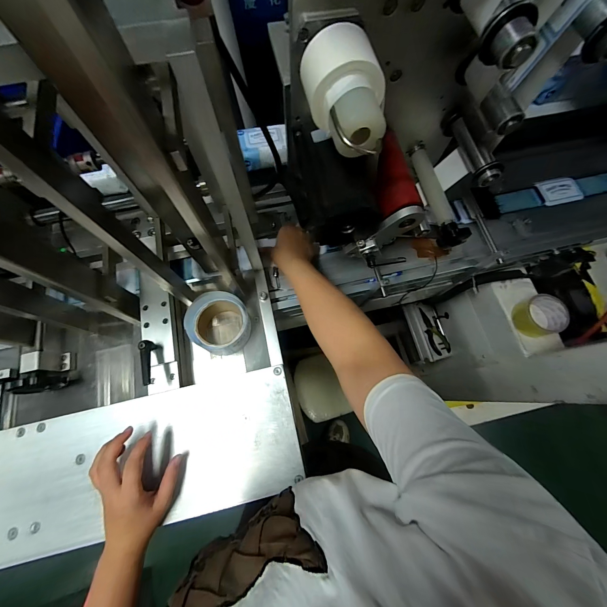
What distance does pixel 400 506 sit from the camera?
8.33 inches

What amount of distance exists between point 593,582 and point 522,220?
25.31 inches

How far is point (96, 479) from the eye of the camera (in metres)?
0.350

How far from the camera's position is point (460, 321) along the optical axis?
826 millimetres

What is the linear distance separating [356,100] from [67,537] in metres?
0.638

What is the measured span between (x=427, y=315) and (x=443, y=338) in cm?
8.8

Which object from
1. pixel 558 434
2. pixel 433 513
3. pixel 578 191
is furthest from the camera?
pixel 558 434

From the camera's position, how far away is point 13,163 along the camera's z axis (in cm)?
20.2

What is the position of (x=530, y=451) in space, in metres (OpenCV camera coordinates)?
(1.138, 0.740, 1.408)

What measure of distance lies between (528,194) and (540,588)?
73.4 cm

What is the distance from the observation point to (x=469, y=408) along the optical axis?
4.086 ft

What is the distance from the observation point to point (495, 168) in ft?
1.297

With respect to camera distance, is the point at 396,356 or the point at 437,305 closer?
the point at 396,356

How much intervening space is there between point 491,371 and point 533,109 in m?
0.721

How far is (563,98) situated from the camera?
2.395 feet

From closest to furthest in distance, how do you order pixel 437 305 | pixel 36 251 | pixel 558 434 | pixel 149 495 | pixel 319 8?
pixel 319 8, pixel 149 495, pixel 36 251, pixel 437 305, pixel 558 434

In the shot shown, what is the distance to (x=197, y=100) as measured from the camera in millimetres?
229

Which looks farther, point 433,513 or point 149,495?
point 149,495

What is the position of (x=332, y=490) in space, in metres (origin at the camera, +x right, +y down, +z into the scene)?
(0.027, 0.177, 0.266)

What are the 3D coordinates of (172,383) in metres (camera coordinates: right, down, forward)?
(-0.217, 0.131, 0.463)

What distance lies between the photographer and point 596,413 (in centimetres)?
116.4

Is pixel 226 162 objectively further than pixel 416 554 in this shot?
Yes

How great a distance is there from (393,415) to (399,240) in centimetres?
40.2
